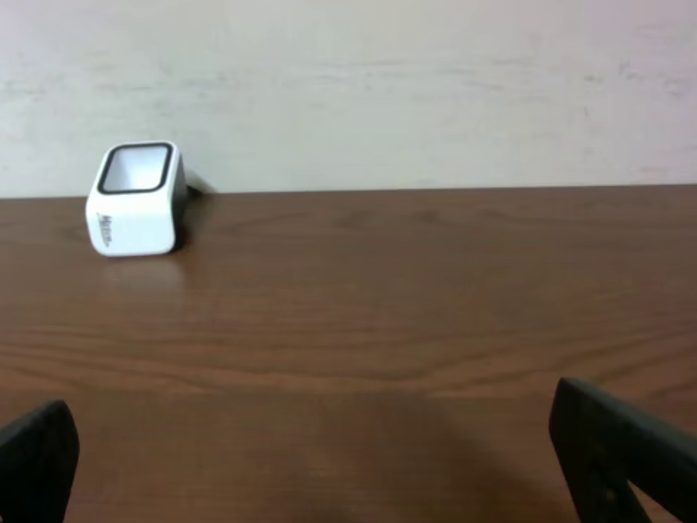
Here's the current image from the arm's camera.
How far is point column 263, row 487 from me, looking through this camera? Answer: 10.2 inches
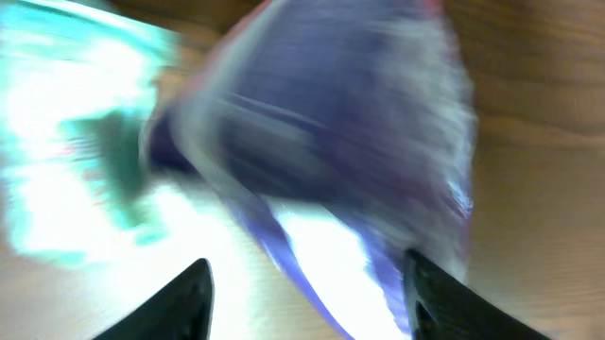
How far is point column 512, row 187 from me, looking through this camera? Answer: 9.4 inches
